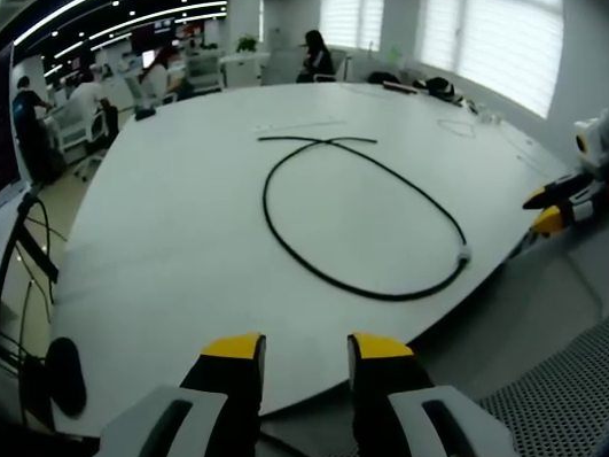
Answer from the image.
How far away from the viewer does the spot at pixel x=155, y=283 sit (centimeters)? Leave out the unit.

26

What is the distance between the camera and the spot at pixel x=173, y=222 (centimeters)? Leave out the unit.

34

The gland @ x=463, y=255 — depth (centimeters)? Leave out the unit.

31

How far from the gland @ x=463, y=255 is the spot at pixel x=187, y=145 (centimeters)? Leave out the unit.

64

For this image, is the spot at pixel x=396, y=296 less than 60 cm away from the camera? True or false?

true

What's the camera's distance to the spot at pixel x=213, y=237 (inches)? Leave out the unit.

13

